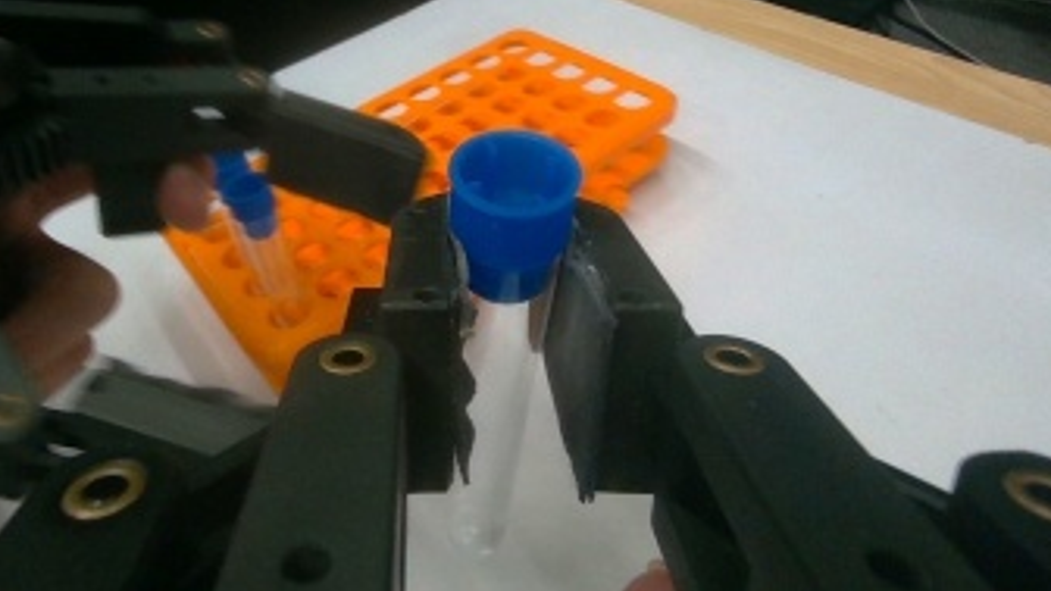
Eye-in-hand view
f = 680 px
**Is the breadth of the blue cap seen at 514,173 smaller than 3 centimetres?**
Yes.

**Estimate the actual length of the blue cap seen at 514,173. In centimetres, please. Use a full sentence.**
The longest side of the blue cap seen at 514,173 is approximately 1.9 centimetres.

